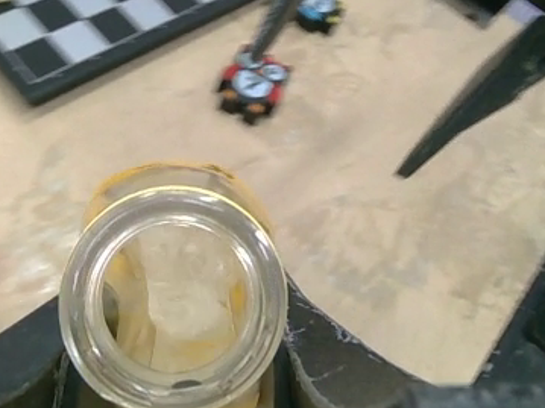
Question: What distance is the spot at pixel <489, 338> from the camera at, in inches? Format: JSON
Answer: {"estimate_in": 18.6}

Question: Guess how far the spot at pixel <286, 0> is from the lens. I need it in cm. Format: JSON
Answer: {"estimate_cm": 27.1}

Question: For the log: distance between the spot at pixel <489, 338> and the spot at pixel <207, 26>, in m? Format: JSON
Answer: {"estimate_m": 0.356}

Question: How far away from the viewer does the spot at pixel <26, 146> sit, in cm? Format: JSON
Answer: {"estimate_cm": 42.0}

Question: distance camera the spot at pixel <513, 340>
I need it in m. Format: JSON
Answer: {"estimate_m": 0.476}

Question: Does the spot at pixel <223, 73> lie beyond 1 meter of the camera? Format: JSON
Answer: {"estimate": false}

